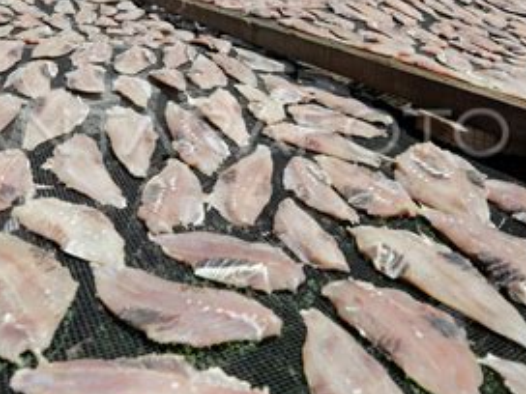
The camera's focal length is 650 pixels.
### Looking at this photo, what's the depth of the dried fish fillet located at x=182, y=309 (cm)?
58.7 cm

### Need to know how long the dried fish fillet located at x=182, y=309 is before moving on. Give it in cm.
16.9 cm

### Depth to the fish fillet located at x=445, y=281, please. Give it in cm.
62.5 cm

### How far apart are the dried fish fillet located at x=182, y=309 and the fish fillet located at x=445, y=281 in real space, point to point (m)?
0.253 m

